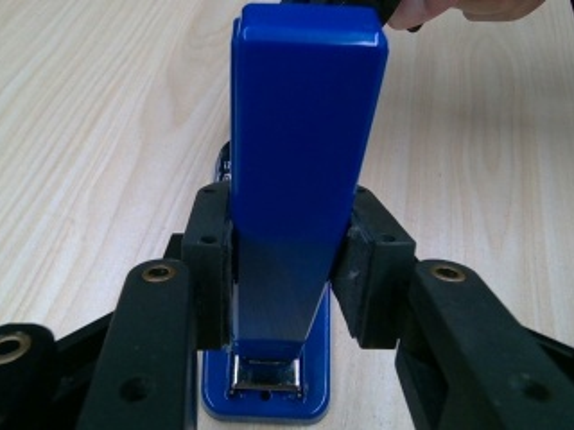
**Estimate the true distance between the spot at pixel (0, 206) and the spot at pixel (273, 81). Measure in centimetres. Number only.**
19.8

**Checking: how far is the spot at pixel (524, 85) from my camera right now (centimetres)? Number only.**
25.7

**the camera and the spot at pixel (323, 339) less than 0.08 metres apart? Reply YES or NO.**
NO.

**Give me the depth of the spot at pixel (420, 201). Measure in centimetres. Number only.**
20.5

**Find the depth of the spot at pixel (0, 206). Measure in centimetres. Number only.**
19.2

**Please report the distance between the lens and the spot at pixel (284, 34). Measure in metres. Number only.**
0.058

